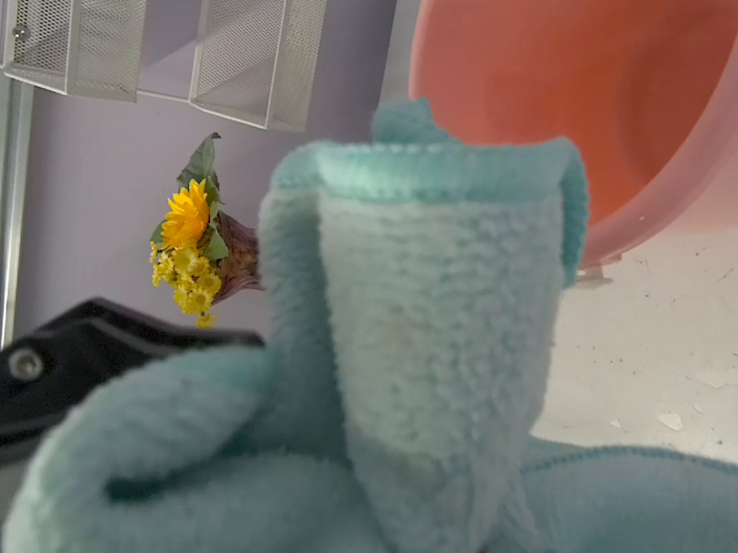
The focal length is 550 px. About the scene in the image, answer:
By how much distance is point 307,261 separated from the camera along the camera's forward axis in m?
0.08

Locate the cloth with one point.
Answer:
(437,346)

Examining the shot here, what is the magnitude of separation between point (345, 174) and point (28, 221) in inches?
25.76

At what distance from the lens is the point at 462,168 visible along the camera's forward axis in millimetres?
67

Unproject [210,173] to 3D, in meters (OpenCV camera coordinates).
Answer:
(-0.163, -0.103, 0.588)

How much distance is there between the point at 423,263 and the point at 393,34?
68.9 centimetres

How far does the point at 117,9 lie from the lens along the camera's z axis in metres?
0.50

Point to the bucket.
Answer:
(578, 7)

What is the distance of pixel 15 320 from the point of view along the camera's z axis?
64.4 centimetres

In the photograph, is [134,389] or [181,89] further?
[181,89]

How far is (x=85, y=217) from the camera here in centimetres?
63.9

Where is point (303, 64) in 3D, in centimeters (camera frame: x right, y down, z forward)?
(-6.9, -21.5, 58.5)

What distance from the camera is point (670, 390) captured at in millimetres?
377

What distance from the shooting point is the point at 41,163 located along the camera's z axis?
60.4cm

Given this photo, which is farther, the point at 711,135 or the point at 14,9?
the point at 14,9

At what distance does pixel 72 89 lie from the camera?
0.50 metres

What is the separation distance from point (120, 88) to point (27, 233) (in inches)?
8.14

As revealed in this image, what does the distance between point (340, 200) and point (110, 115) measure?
2.051 feet
